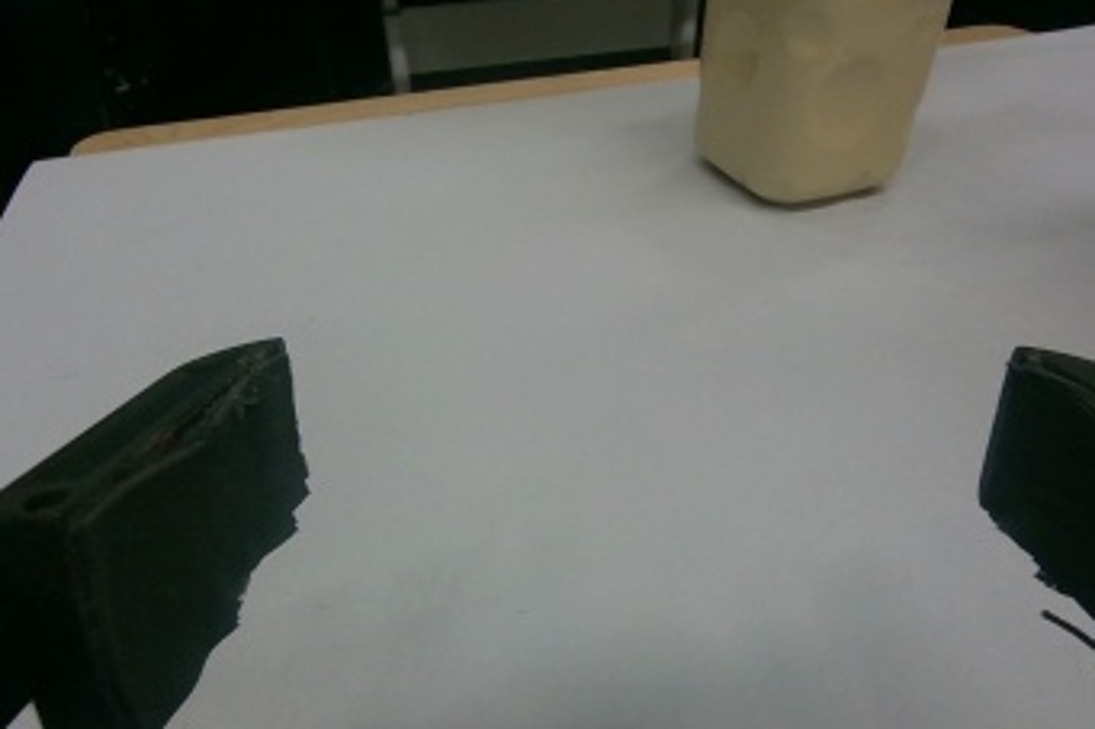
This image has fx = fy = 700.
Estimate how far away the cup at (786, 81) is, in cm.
30.5
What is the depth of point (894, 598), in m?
0.167
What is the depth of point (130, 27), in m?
1.527
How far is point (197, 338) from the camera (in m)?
0.247
